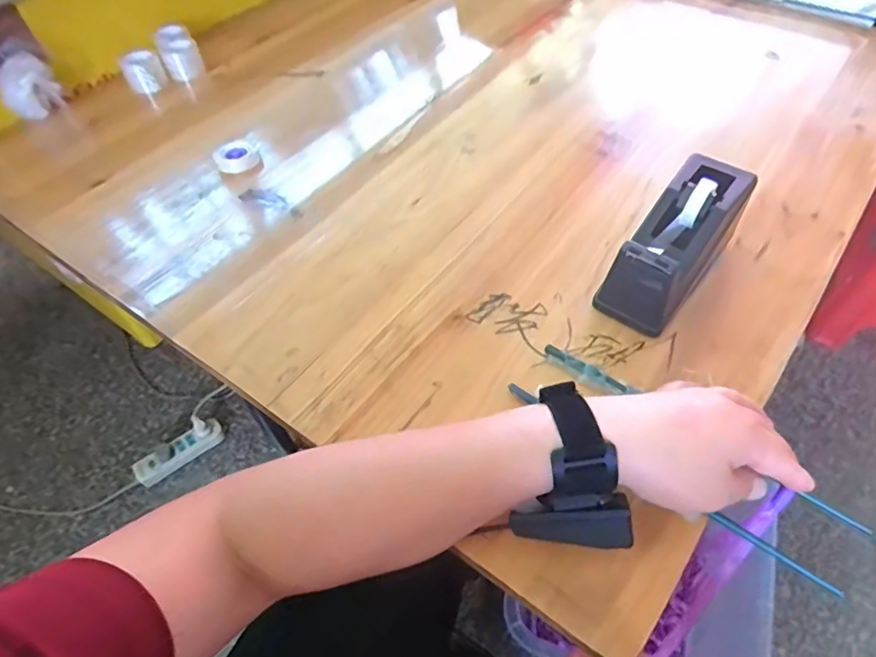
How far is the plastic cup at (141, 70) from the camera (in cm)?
68.5
